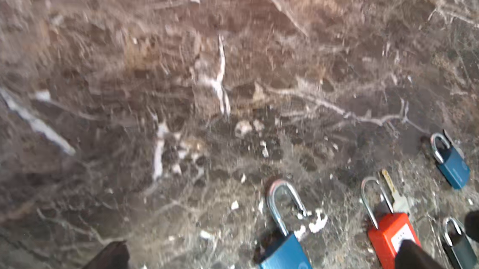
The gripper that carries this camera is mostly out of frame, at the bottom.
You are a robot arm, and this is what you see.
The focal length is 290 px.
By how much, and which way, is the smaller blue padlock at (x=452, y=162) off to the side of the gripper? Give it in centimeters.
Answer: Lining my fingers up with the smaller blue padlock at (x=452, y=162) takes a sideways move of 23.4 cm right.
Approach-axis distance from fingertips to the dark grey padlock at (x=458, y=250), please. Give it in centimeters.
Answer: The approach-axis offset between the TCP and the dark grey padlock at (x=458, y=250) is 13.3 cm.
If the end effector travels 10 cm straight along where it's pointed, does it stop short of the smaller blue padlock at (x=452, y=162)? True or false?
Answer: true
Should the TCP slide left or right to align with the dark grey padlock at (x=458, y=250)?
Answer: Horizontally, the dark grey padlock at (x=458, y=250) is offset from the gripper to the right.
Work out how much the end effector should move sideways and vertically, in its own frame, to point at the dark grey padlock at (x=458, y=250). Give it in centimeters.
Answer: To center the dark grey padlock at (x=458, y=250) on the tool axis, the gripper moves 21.2 cm right and 18.4 cm down.
